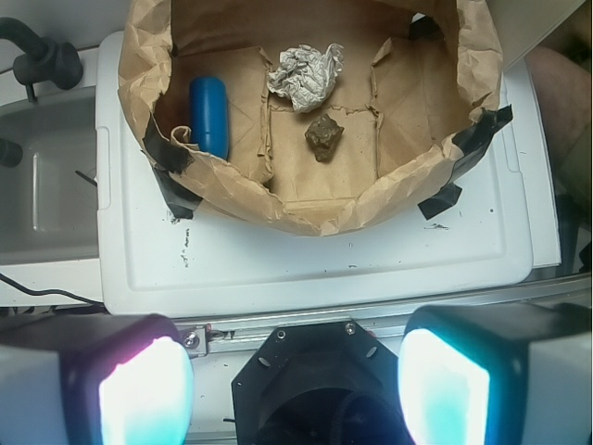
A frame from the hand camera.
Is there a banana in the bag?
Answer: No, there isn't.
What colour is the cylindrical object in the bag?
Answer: The cylindrical object is blue.
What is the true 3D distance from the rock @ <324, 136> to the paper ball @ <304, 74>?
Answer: Approximately 5.8 cm.
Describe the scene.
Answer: An open brown paper bag held with black tape sits on a white surface, with a few small items inside it, including a crumpled silvery ball and a brown lump. A grey sink with a dark faucet is at the left. Two glowing gripper fingers show at the bottom.
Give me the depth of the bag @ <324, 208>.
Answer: Its depth is about 28.5 cm.
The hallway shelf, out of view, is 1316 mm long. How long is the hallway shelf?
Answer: 1316 mm
